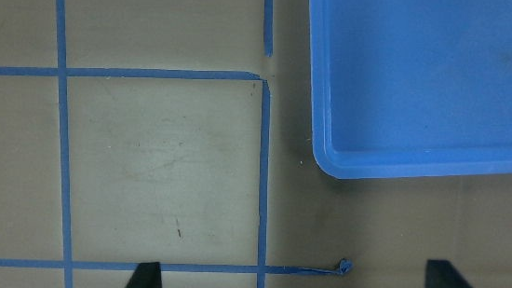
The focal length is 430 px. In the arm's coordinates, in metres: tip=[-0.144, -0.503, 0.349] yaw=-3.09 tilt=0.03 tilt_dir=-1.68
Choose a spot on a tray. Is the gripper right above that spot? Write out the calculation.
Tray: at (434, 25)
Where the gripper would land: (273, 135)
Offset right in the picture ≈ 0.188 m
Offset up in the picture ≈ 0.124 m
Picture right, in the arm's axes = (cos(yaw), sin(yaw)) = (cos(-3.09), sin(-3.09)) = (-0.999, -0.052)
Picture up, in the arm's axes = (-sin(yaw), cos(yaw)) = (0.052, -0.999)
Move = offset right × picture right + offset up × picture up = 0.188 × (-0.999, -0.052) + 0.124 × (0.052, -0.999) = (-0.181, -0.134) m
Target = tip + move = (-0.144, -0.503) + (-0.181, -0.134) = (-0.325, -0.637) m
Length of the move = √((-0.181)² + (-0.134)²) = 0.225 m
Lined up (within 0.02 m)? 0.225 ≥ 0.02, so no
